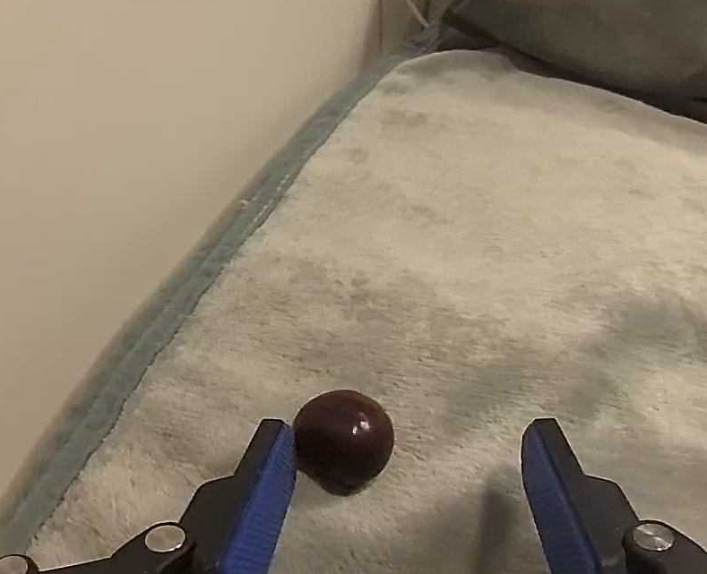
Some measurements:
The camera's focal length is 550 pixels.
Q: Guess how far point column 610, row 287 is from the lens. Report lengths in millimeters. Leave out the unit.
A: 176
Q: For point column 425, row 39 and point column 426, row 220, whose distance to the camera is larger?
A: point column 425, row 39
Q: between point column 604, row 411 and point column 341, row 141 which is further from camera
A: point column 341, row 141
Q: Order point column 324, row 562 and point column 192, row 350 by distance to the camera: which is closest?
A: point column 324, row 562
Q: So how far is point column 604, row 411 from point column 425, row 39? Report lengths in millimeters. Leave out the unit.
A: 266
